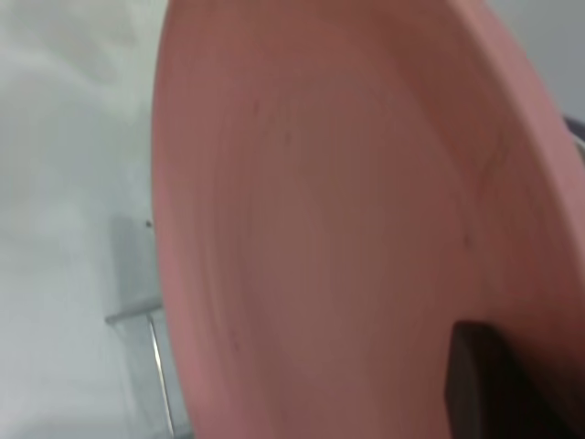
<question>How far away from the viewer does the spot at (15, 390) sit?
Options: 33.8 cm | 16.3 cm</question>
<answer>33.8 cm</answer>
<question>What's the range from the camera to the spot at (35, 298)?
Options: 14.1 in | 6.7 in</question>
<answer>14.1 in</answer>
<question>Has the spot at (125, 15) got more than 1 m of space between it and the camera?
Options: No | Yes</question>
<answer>No</answer>
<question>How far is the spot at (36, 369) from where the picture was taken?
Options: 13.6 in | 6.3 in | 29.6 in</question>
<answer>13.6 in</answer>
